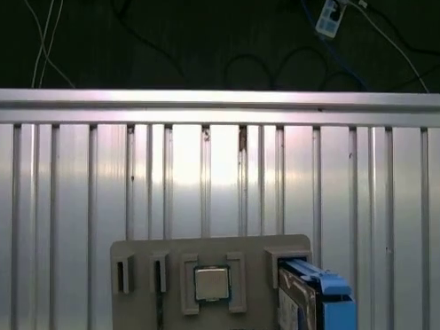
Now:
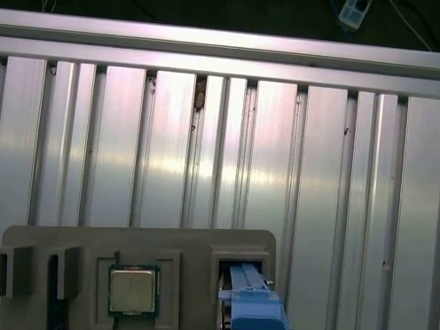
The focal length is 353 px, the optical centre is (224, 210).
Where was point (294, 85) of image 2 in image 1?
[310, 126]
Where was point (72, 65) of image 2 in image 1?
[146, 126]
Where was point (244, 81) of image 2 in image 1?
[274, 126]
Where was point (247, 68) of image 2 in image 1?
[274, 117]
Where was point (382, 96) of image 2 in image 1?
[374, 128]
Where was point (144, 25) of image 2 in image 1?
[197, 91]
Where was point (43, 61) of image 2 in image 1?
[124, 125]
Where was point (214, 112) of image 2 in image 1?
[254, 150]
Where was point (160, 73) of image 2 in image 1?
[212, 126]
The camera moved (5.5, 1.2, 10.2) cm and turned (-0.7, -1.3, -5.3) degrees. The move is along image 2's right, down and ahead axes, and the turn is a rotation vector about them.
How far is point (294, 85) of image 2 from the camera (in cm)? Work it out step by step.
Match in image 1: (310, 126)
Lens distortion: small
Corrected for the turn = (310, 126) rotated by (0.7, 1.3, 5.3) degrees = (326, 130)
Shift in y = 130 - 85 = 45 px
Pixels from centre = 130 - 210 = -80 px
Depth = (focal length * move down - pixels from centre * move ahead) / shift = (353 * 1.2 - (-80) * 10.2) / 45 = (423.6 - (-816)) / 45 = 1239.6 / 45 = 27.5 cm
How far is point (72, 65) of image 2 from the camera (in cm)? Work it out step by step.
Match in image 1: (146, 126)
Lens distortion: small
Corrected for the turn = (146, 126) rotated by (0.7, 1.3, 5.3) degrees = (162, 115)
Shift in x = 162 - 72 = 90 px
Pixels from centre = 162 - 224 = -62 px
Depth = (focal length * move right - pixels from centre * move ahead) / shift = (353 * 5.5 - (-62) * 10.2) / 90 = (1941.5 - (-632.4)) / 90 = 2573.9 / 90 = 28.6 cm
